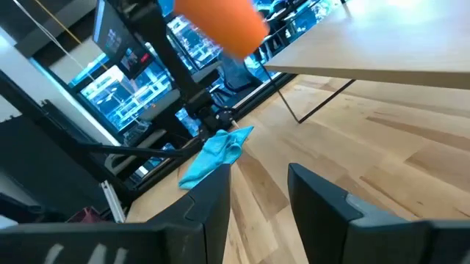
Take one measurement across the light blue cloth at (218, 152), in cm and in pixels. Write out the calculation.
True size ≈ 24.6 cm
Edge pixels: (179, 186), (250, 126)
Apparent size = √((250 - 179)² + (186 - 126)²) = 93 px
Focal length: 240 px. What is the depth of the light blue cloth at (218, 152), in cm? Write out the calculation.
Depth = focal length · true size / apparent size = 240 · 24.6 / 93 = 63.5 cm
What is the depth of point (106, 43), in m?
1.288
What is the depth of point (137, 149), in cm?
74.9
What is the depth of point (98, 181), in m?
0.716
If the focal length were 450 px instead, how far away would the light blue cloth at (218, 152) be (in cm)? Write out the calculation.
Depth = focal length · true size / apparent size = 450 · 24.6 / 93 = 119.0 cm
